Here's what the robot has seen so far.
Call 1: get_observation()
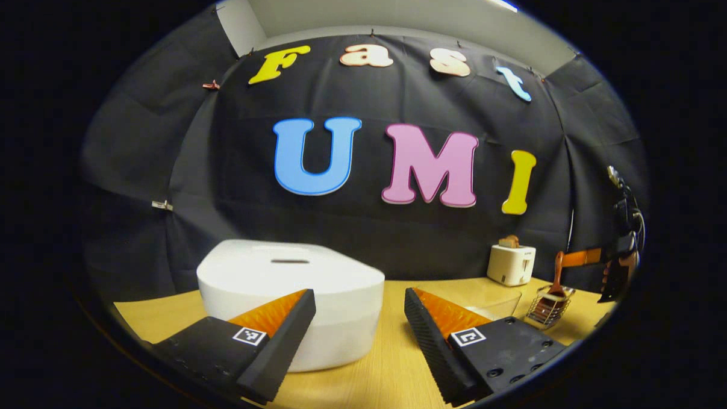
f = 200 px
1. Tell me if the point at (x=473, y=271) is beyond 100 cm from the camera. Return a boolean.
false
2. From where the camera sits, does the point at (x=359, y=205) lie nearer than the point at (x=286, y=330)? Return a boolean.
false
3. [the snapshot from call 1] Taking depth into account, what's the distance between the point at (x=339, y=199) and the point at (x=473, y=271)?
62.6 cm
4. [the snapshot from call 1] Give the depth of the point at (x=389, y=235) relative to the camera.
66.5 cm
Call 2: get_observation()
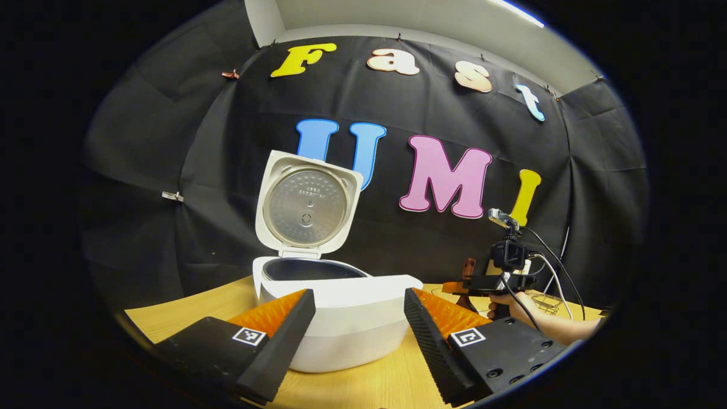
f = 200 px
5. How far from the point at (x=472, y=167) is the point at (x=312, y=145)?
61.6 cm
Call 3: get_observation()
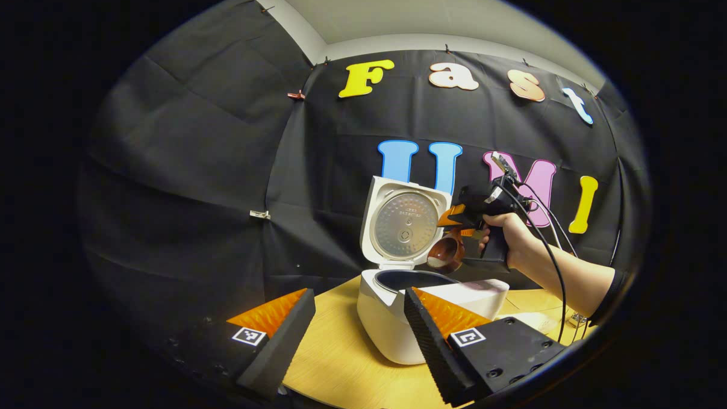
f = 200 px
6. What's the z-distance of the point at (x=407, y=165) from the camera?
72.3 cm
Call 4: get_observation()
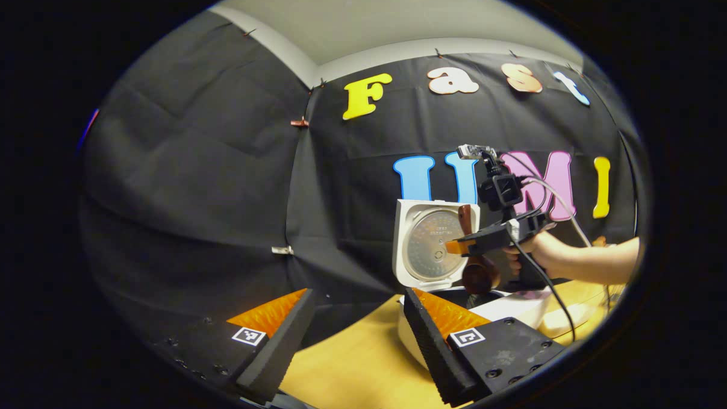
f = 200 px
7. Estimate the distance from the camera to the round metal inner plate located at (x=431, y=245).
45.7 cm
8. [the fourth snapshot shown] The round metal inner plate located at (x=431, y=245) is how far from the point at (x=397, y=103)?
73.3 cm
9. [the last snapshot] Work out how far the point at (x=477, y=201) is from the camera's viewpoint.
61.1 cm
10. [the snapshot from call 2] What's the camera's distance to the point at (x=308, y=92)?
65.3 cm
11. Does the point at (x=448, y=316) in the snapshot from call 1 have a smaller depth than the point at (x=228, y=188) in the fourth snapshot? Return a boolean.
true
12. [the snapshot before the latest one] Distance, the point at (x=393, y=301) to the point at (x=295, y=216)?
69.7 cm
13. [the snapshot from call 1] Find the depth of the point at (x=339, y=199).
65.0 cm
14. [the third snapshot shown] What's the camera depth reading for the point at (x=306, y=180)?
87.4 cm
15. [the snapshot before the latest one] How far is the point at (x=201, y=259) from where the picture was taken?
45.2 cm
